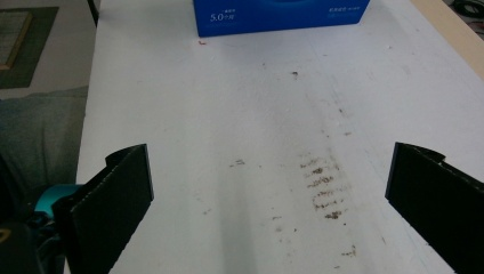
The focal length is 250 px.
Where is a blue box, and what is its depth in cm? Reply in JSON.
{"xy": [280, 14], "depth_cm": 34.0}
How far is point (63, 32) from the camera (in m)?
1.317
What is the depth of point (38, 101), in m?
0.377
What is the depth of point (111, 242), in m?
0.069
